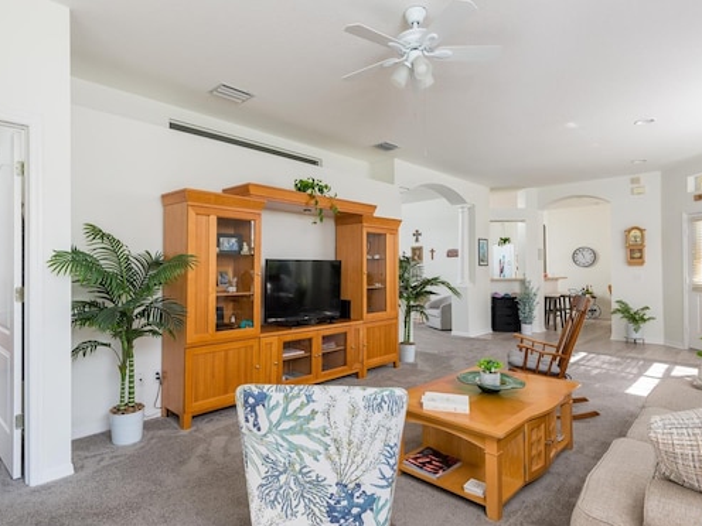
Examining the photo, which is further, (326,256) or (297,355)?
(326,256)

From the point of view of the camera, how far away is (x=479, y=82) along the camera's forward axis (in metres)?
3.61

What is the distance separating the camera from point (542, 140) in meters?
5.28

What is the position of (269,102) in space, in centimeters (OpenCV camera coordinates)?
(-81, -158, 400)

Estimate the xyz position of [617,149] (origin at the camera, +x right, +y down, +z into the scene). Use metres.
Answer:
(3.58, -1.53, 5.73)

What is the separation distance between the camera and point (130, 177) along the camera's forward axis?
10.8ft

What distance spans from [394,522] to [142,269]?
2.54m

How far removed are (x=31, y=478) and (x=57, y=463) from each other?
136mm

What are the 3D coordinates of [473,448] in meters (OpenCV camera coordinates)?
(0.75, 1.14, 2.53)

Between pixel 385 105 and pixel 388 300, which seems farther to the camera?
pixel 388 300

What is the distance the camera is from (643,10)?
2.66m

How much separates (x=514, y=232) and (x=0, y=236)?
30.8ft

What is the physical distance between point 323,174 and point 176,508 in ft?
12.0

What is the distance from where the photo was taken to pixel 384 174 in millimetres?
6130

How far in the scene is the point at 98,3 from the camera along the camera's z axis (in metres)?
2.48

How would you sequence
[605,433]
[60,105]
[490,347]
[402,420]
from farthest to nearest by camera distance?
[490,347] → [605,433] → [60,105] → [402,420]

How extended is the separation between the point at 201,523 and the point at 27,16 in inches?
119

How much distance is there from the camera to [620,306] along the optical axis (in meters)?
7.34

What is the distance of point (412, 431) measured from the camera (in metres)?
3.17

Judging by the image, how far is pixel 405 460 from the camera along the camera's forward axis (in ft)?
8.30

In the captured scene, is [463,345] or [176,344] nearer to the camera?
[176,344]

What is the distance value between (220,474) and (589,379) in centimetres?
418

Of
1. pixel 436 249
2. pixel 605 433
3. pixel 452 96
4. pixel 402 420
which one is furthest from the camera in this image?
pixel 436 249
